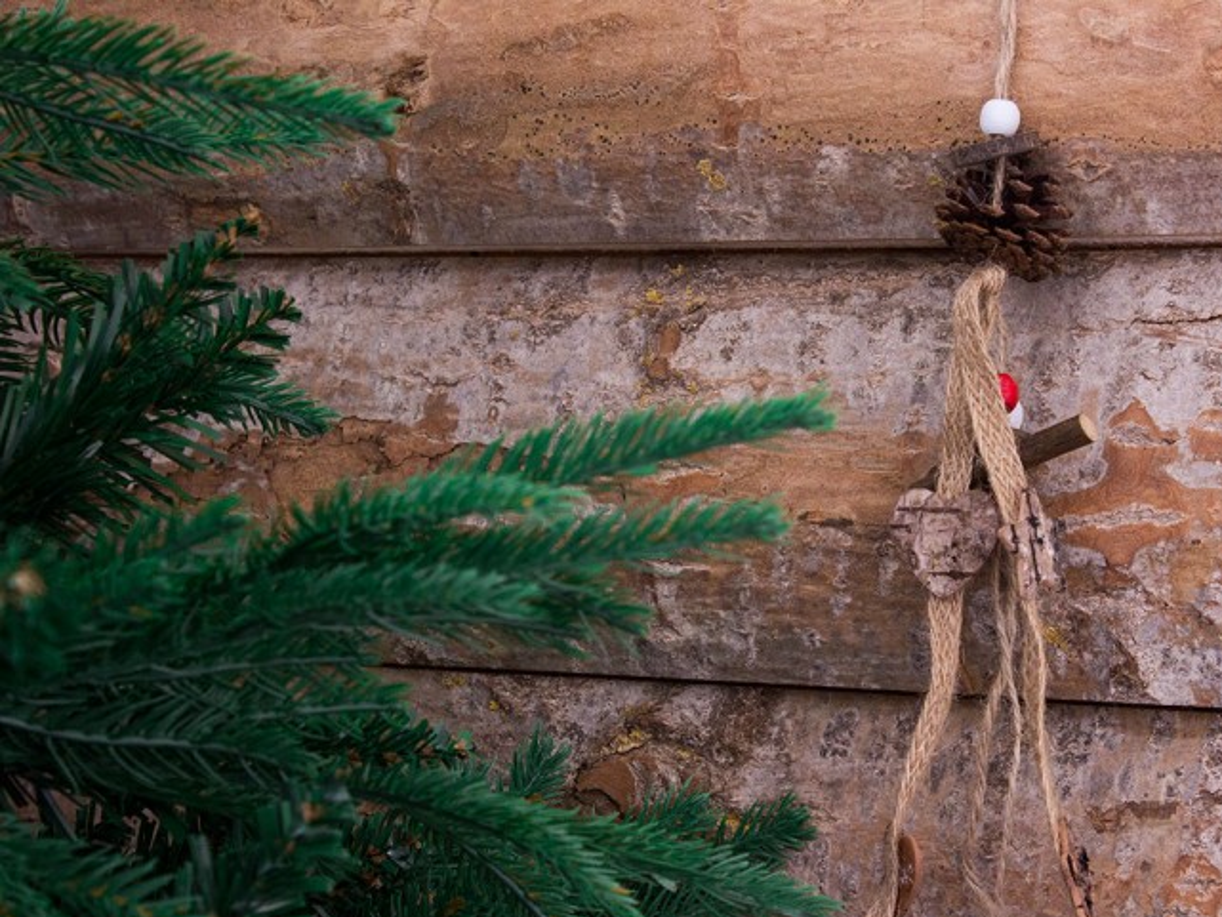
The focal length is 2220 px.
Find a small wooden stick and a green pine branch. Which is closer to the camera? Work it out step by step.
Small wooden stick: pixel (1036, 447), depth ≈ 98.1 cm
Green pine branch: pixel (649, 439), depth ≈ 68.6 cm
Depths: 68.6 < 98.1
Closer: green pine branch
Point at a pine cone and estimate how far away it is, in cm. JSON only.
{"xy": [1011, 225], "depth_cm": 100.9}
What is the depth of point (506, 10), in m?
1.105
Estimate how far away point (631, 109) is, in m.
1.090
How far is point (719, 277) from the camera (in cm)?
109.7
